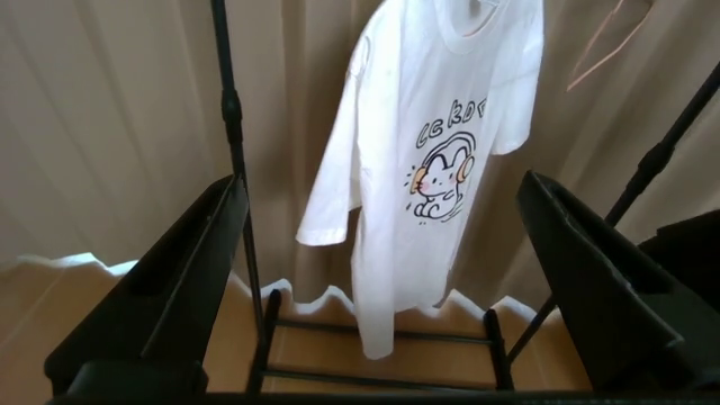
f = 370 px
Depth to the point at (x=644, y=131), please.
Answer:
0.810 m.
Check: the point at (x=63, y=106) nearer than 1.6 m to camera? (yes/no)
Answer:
Yes.
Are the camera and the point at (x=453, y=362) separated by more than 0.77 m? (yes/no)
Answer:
Yes.
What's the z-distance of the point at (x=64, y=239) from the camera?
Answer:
1.219 m.
